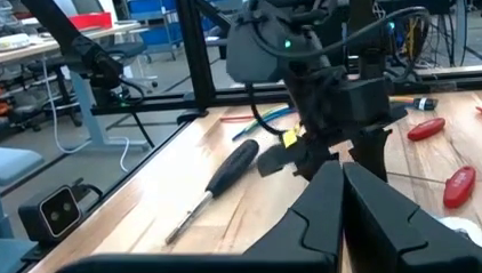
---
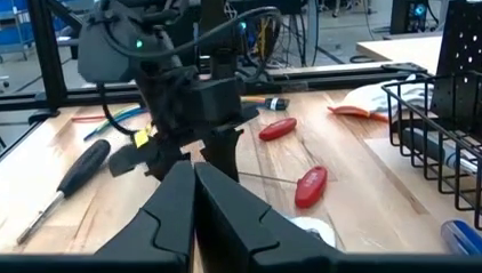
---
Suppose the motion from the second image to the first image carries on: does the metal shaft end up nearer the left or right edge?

right

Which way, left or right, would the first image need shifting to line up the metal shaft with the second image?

left

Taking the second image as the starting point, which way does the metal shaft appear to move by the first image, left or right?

right

